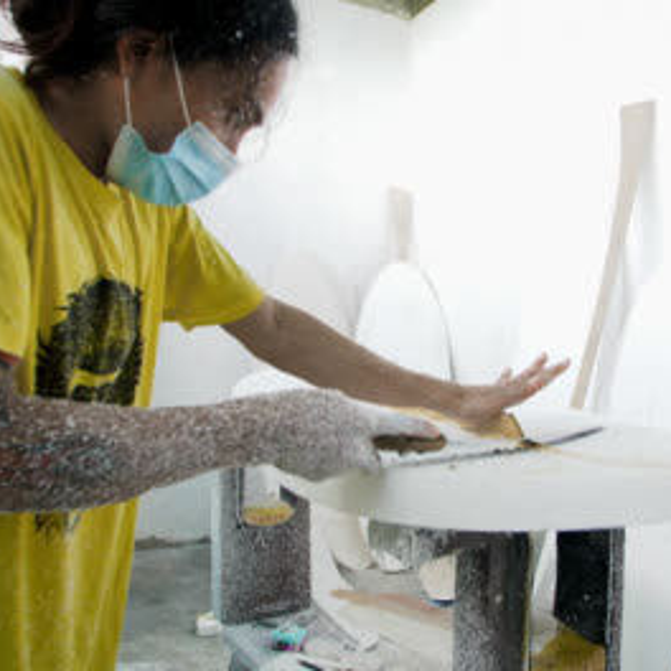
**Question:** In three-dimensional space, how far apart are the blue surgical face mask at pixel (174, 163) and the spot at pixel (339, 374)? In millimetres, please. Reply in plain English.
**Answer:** The actual distance between the blue surgical face mask at pixel (174, 163) and the spot at pixel (339, 374) is close to 356 mm.

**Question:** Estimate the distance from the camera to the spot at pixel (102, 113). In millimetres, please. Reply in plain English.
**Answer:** From where the picture was taken, the spot at pixel (102, 113) is about 723 mm away.

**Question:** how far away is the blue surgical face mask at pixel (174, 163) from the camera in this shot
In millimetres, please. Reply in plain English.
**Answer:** The distance between the lens and the blue surgical face mask at pixel (174, 163) is 761 mm.

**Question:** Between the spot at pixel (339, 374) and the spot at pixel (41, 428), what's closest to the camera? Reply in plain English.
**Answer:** Out of the spot at pixel (339, 374) and the spot at pixel (41, 428), closest to the camera is the spot at pixel (41, 428).

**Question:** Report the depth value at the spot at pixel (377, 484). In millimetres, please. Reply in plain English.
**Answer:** From where the picture was taken, the spot at pixel (377, 484) is about 764 mm away.

